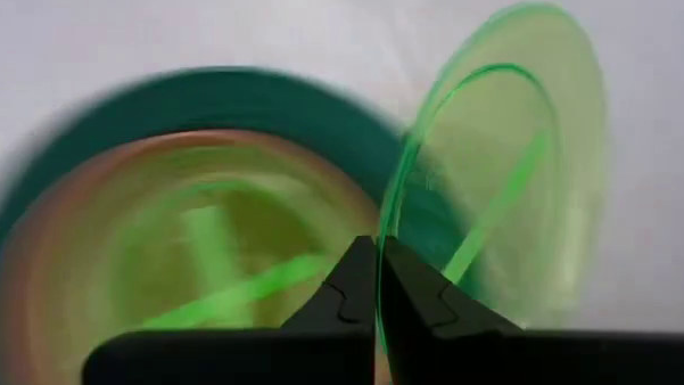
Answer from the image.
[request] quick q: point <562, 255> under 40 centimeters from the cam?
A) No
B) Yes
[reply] B) Yes
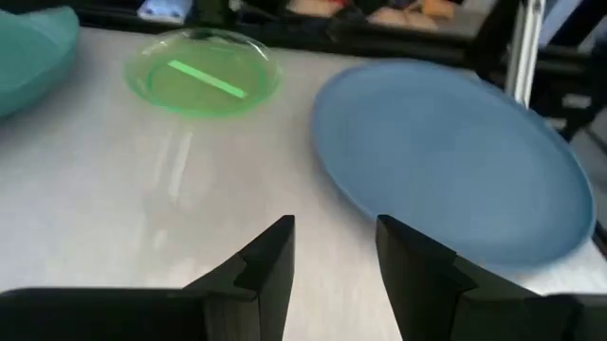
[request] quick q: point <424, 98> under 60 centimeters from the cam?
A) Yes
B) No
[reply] A) Yes
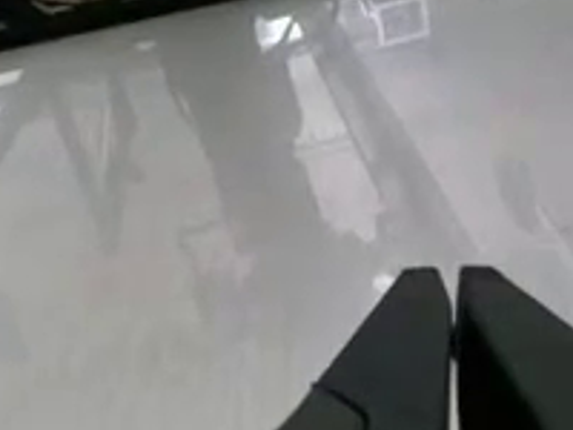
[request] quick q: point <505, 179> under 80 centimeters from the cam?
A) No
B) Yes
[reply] B) Yes
